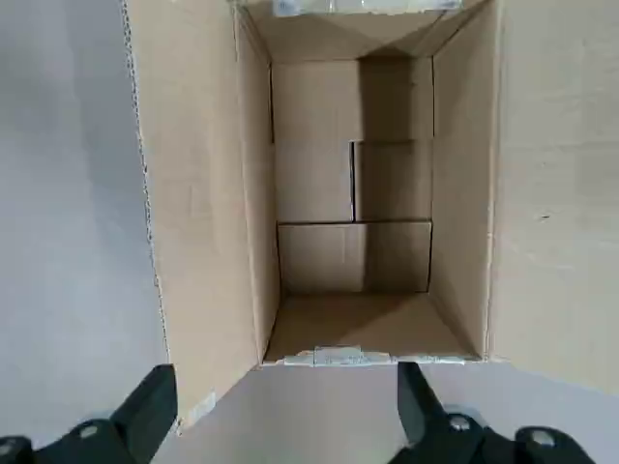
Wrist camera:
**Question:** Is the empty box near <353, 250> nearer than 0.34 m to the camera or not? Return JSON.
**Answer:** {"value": false}

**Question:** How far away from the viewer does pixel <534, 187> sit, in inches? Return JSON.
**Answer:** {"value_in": 12.3}

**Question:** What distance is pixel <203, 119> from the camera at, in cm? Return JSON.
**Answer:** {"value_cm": 28.8}

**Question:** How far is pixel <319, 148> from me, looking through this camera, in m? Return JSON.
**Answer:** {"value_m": 0.534}

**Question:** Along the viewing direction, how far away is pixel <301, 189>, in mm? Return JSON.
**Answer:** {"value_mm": 545}

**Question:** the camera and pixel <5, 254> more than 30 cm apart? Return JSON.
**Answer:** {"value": true}

